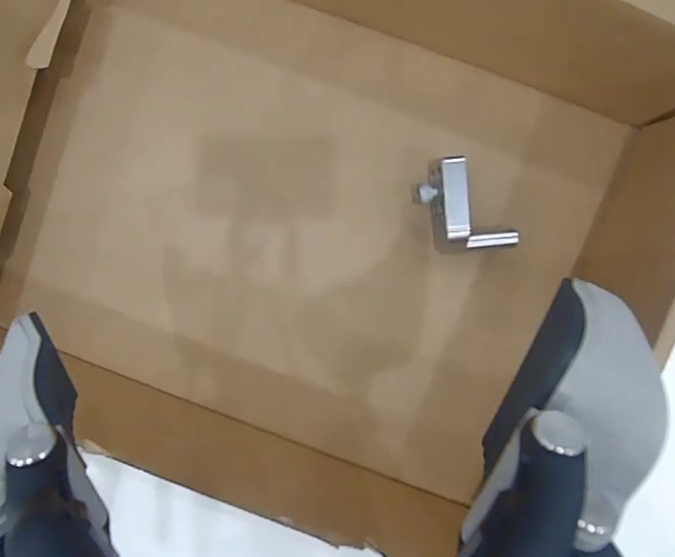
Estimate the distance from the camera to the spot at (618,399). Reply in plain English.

Its depth is about 3.5 inches.

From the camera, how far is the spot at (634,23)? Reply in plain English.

About 7.1 inches.

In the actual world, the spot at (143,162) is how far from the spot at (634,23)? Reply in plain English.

It's about 8.1 inches.

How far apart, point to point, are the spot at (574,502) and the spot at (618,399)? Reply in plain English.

~0.9 inches

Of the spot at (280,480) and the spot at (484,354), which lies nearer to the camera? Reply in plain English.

The spot at (280,480) is in front.

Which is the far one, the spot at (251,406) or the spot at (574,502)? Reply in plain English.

The spot at (251,406), it's more distant.

